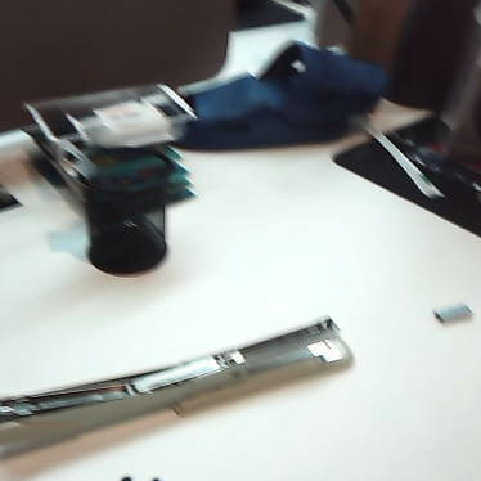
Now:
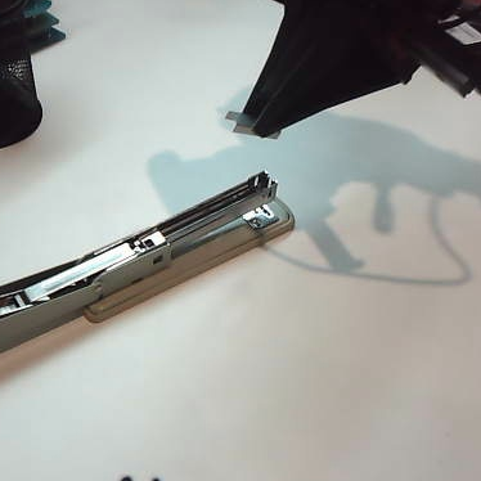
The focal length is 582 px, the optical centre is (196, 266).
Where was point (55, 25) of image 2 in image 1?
[190, 188]
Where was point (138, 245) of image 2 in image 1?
[223, 361]
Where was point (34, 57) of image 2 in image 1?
[170, 211]
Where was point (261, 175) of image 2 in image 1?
[328, 321]
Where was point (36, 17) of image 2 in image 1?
[176, 182]
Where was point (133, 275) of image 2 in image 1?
[216, 384]
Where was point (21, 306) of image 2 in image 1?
[130, 395]
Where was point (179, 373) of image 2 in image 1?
[240, 467]
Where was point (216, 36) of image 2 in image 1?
[315, 205]
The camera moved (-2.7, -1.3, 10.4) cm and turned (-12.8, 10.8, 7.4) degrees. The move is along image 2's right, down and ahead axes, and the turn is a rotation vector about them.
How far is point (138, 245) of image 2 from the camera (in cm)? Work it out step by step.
Same point in image 1: (223, 361)
Lens distortion: small
Corrected for the turn = (223, 361) rotated by (12.8, -10.8, -7.4) degrees = (116, 233)
Shift in x = 116 - 138 = -22 px
Pixels from centre = 116 - 196 = -80 px
Depth = (focal length × move right - pixels from centre × move ahead) / shift = (582 × (-2.7) - (-80) × 10.4) / (-22) = (-1571.4 - (-832)) / (-22) = -739.4 / (-22) = 33.6 cm
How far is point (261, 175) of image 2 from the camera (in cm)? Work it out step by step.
Same point in image 1: (328, 321)
Lens distortion: small
Corrected for the turn = (328, 321) rotated by (12.8, -10.8, -7.4) degrees = (214, 180)
Shift in x = 214 - 261 = -47 px
Pixels from centre = 214 - 196 = 18 px
Depth = (focal length × move right - pixels from centre × move ahead) / shift = (582 × (-2.7) - 18 × 10.4) / (-47) = (-1571.4 - 187.2) / (-47) = -1758.6 / (-47) = 37.4 cm
